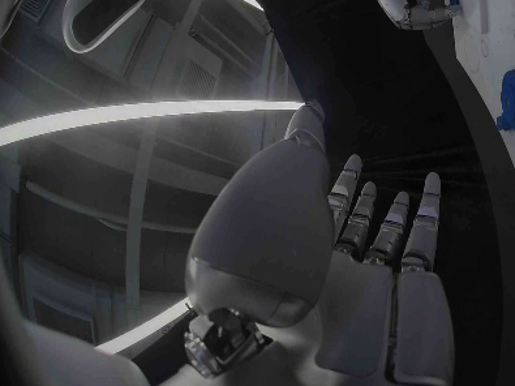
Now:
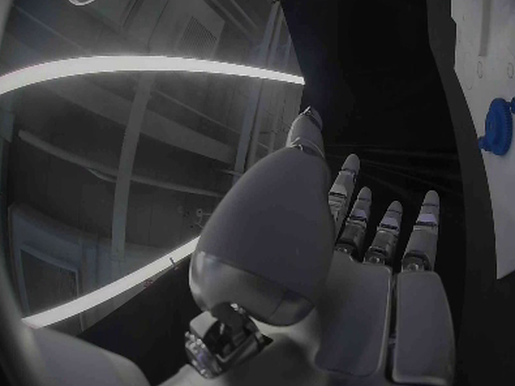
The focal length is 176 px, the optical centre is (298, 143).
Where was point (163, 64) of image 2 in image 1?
[165, 109]
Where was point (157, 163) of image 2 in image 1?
[167, 208]
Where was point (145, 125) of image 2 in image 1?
[152, 171]
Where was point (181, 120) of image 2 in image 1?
[188, 163]
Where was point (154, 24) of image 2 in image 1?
[154, 71]
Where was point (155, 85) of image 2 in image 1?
[160, 131]
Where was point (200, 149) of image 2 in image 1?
[209, 189]
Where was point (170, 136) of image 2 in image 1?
[178, 180]
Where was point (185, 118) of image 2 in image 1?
[192, 160]
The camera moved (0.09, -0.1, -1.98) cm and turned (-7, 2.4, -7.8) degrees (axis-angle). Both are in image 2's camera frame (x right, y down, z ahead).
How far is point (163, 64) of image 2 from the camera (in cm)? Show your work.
Same point in image 1: (165, 109)
Lens distortion: too large to triangulate
Estimated depth ≈ 118.8 cm
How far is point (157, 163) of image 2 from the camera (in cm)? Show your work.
Same point in image 1: (167, 208)
Lens distortion: too large to triangulate
Estimated depth ≈ 172.2 cm
